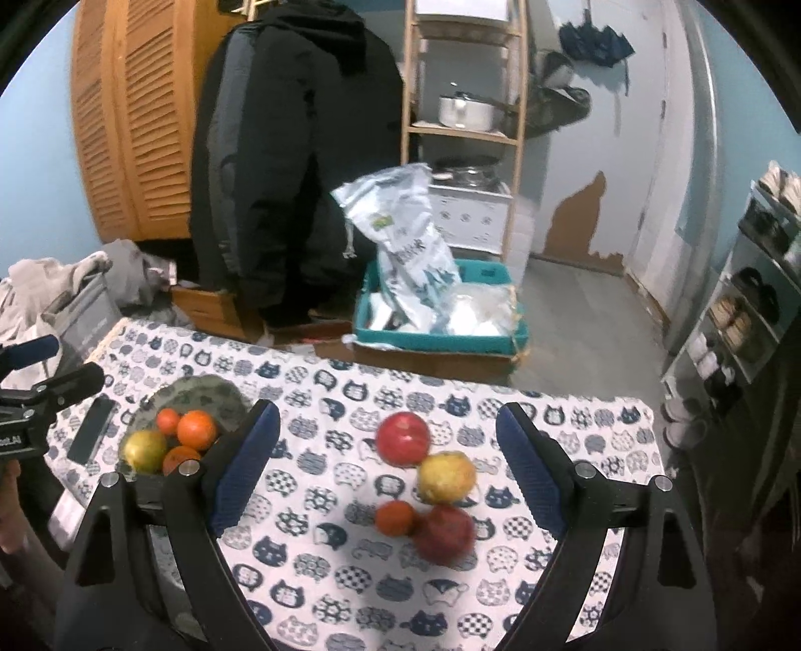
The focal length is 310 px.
How far is the dark red apple near 401,437 from me, looking through this camera, in mm?
=> 350 mm from the camera.
Is the dark red apple near 401,437's width bigger than 30 mm?
=> yes
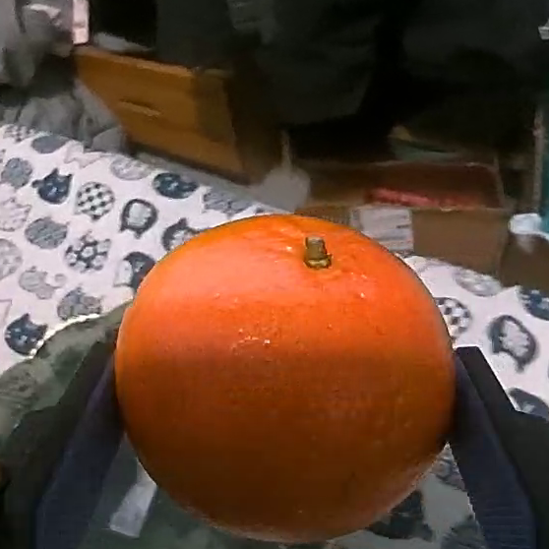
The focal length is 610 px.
How far is the orange near 279,356 from me, looking through this camera, in mm?
=> 89 mm from the camera.
Is the orange near 279,356's width bigger than 40 mm?
=> yes
